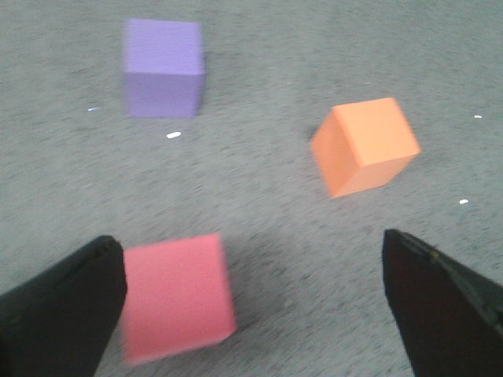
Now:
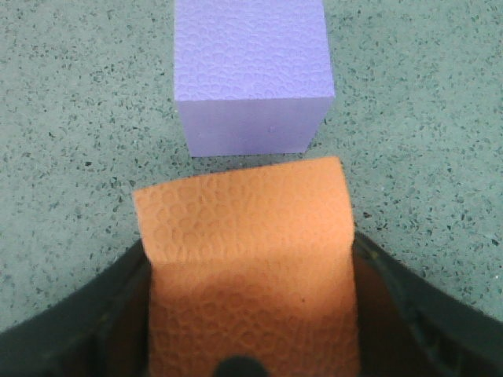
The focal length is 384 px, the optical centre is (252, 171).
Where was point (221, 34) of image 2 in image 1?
[146, 46]
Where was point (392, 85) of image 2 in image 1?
[242, 87]
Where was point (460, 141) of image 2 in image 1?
[276, 116]
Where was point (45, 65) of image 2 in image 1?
[40, 66]
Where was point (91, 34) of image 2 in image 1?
[69, 51]
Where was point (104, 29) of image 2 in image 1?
[77, 49]
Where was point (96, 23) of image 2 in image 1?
[71, 46]
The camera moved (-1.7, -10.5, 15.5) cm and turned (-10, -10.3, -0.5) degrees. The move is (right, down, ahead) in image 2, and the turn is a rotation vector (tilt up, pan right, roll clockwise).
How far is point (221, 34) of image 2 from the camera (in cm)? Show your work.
In image 1: (146, 46)
Lens distortion: small
With the camera's turn undone = (146, 46) rotated by (10, 10.3, 0.5) degrees = (214, -28)
Shift in y = -28 − 34 = -62 px
Pixels from centre = -28 − 171 = -199 px
Depth = (focal length × move down − pixels from centre × move ahead) / shift = (384 × (-10.5) − (-199) × 15.5) / (-62) = (-4032 − (-3084.5)) / (-62) = -947.5 / (-62) = 15.3 cm
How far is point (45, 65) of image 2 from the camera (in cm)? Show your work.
In image 1: (40, 66)
Lens distortion: small
With the camera's turn undone = (40, 66) rotated by (10, 10.3, 0.5) degrees = (114, 0)
Shift in x = 114 − 45 = 69 px
Pixels from centre = 114 − 252 = -138 px
Depth = (focal length × move right − pixels from centre × move ahead) / shift = (384 × (-1.7) − (-138) × 15.5) / 69 = (-652.8 − (-2139)) / 69 = 1486.2 / 69 = 21.5 cm
